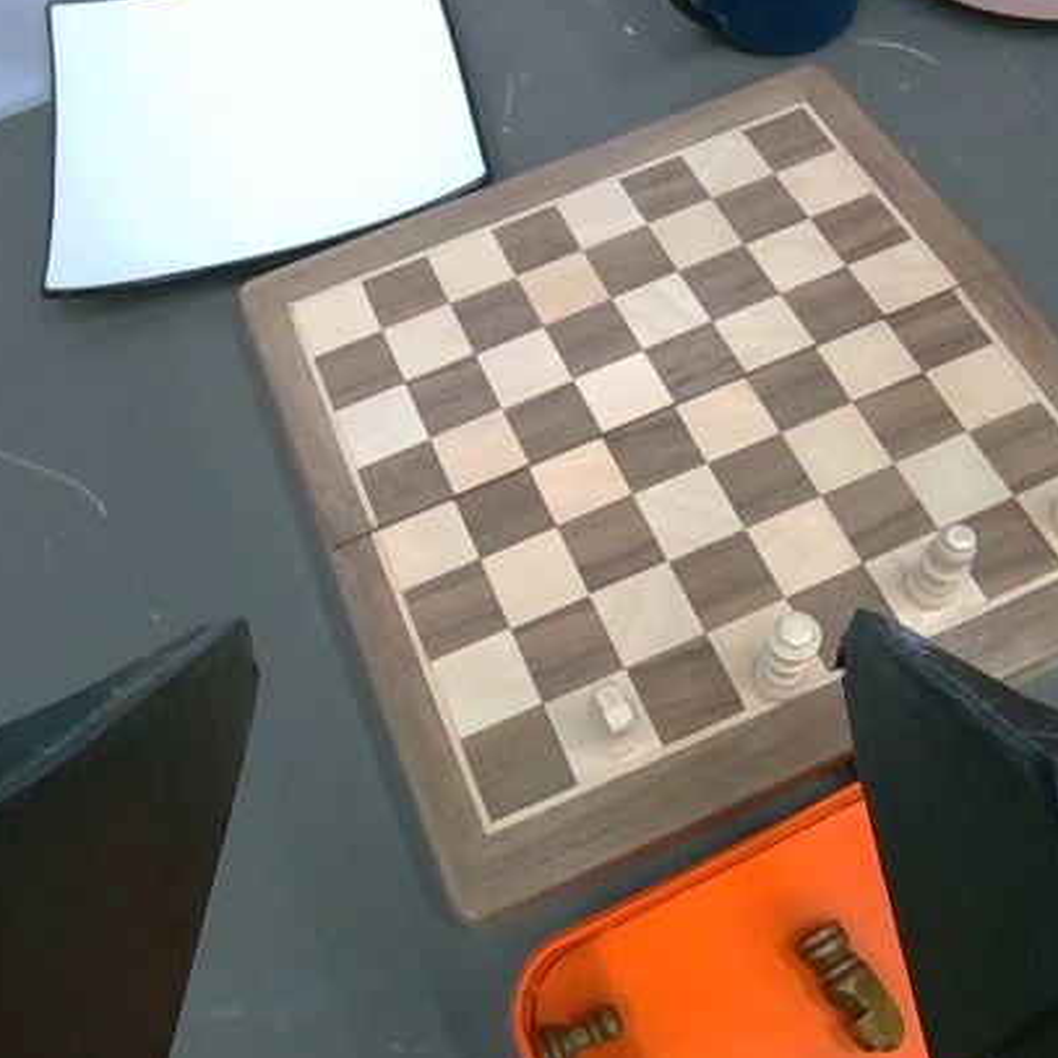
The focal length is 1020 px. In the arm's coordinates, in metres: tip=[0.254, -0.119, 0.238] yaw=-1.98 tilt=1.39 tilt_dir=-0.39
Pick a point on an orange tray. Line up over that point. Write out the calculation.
Orange tray: at (736, 1046)
Where the gripper would land: (621, 897)
Offset right in the image ≈ 0.034 m
Offset up in the image ≈ -0.044 m
Image right, in the arm's axes = (cos(yaw), sin(yaw)) = (cos(-1.98), sin(-1.98)) = (-0.398, -0.917)
Image up, in the arm's axes = (-sin(yaw), cos(yaw)) = (0.917, -0.398)
Move = offset right × image right + offset up × image up = 0.034 × (-0.398, -0.917) + (-0.044) × (0.917, -0.398) = (-0.054, -0.014) m
New position = tip + move = (0.254, -0.119) + (-0.054, -0.014) = (0.200, -0.133) m
Distance to move = √((-0.054)² + (-0.014)²) = 0.056 m
Lined up already (within 0.02 m)? 0.056 ≥ 0.02, so no
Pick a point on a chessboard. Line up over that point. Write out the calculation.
Chessboard: at (660, 394)
Where the gripper would land: (621, 897)
Offset right in the image ≈ 0.023 m
Offset up in the image ≈ 0.181 m
Image right, in the arm's axes = (cos(yaw), sin(yaw)) = (cos(-1.98), sin(-1.98)) = (-0.398, -0.917)
Image up, in the arm's axes = (-sin(yaw), cos(yaw)) = (0.917, -0.398)
Move = offset right × image right + offset up × image up = 0.023 × (-0.398, -0.917) + 0.181 × (0.917, -0.398) = (0.157, -0.093) m
New position = tip + move = (0.254, -0.119) + (0.157, -0.093) = (0.411, -0.212) m
Distance to move = √(0.157² + (-0.093)²) = 0.182 m
Lined up already (within 0.02 m)? 0.182 ≥ 0.02, so no
